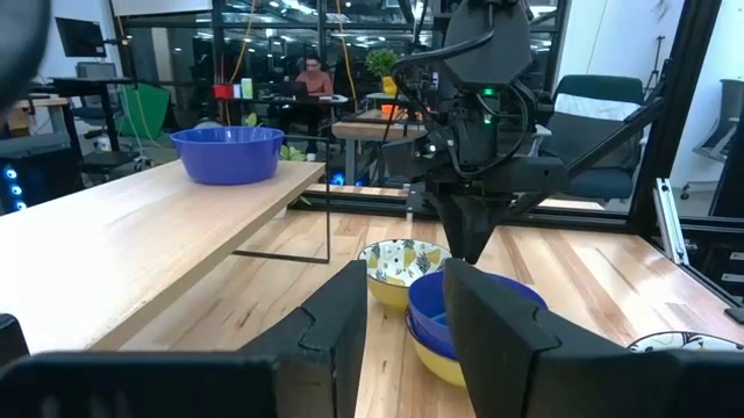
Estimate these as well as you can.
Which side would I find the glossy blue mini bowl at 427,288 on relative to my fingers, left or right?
The glossy blue mini bowl at 427,288? right.

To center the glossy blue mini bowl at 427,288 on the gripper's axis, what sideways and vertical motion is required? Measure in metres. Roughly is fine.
Shift 0.04 metres to the right and 0.15 metres down.

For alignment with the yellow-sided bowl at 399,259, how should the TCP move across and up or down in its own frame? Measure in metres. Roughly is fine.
In the end effector's frame, pointing the fingers straight at the yellow-sided bowl at 399,259 calls for a shift of 0.02 metres to the right and 0.17 metres down.

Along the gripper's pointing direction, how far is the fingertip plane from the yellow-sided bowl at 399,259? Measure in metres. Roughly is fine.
The yellow-sided bowl at 399,259 is 0.35 metres ahead.

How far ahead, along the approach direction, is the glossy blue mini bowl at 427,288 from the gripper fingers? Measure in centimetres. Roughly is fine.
Approx. 23 centimetres.

